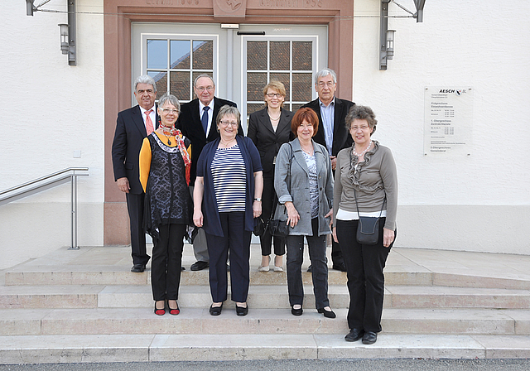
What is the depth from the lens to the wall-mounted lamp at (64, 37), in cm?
580.5
